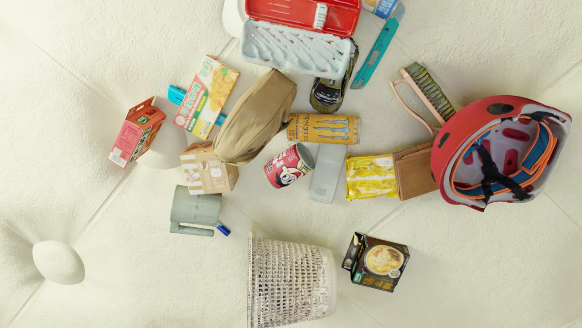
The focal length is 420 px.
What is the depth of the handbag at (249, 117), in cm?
77.5
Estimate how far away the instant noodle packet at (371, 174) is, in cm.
87.4
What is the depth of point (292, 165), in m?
0.847
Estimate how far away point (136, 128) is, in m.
0.844
